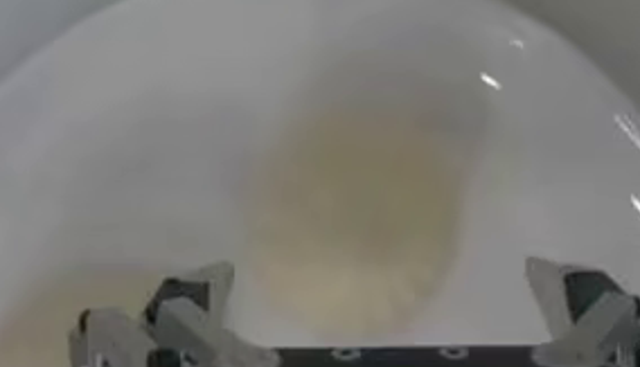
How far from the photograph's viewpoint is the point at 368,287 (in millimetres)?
292

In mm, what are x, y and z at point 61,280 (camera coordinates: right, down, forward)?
(-93, 34, 277)

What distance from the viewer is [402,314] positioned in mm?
296

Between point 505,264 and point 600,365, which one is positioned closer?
point 600,365

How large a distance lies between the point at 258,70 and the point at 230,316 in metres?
0.09

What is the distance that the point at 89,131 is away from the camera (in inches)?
10.49

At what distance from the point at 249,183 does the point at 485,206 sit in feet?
0.30

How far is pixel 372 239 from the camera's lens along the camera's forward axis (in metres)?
0.29

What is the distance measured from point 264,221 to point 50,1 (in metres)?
0.11

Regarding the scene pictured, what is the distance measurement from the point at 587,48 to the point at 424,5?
7.0 cm

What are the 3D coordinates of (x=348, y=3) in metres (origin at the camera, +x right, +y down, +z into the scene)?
(0.011, -0.067, 0.272)

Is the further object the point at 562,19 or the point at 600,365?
the point at 562,19

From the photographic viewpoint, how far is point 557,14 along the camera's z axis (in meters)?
0.29

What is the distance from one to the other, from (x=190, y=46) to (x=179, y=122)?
2.8 cm

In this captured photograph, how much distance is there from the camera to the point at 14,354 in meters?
0.28

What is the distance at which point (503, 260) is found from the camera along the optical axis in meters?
0.30

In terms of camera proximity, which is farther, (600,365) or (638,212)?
(638,212)

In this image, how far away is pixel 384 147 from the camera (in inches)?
11.12

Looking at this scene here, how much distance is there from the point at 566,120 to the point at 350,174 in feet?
0.29

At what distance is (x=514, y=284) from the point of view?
30.0 cm

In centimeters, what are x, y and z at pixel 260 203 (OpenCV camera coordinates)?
(-2.2, 0.7, 28.2)
